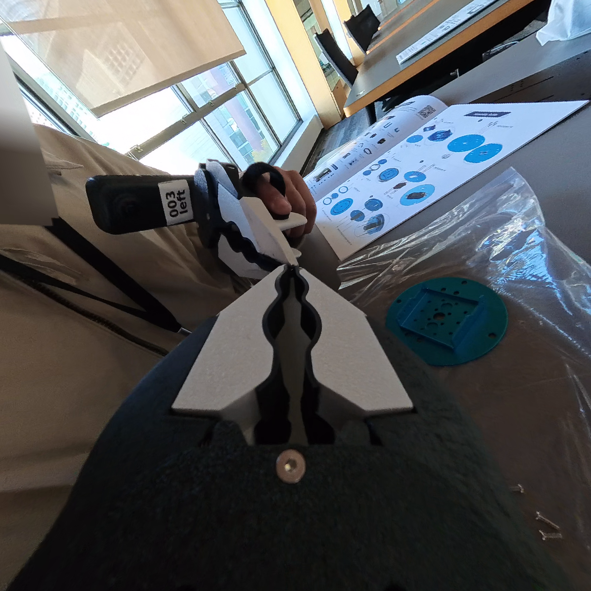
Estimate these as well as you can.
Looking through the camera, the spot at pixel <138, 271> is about 262 millimetres away.
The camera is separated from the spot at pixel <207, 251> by 382 millimetres.
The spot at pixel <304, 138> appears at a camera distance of 3712 millimetres.
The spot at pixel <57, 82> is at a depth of 1452 millimetres.
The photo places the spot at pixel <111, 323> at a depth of 238 millimetres.
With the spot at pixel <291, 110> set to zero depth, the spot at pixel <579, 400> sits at -4043 millimetres.
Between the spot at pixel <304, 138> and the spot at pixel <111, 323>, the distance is 4220 millimetres.
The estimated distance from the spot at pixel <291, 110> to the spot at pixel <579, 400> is 5137 millimetres.
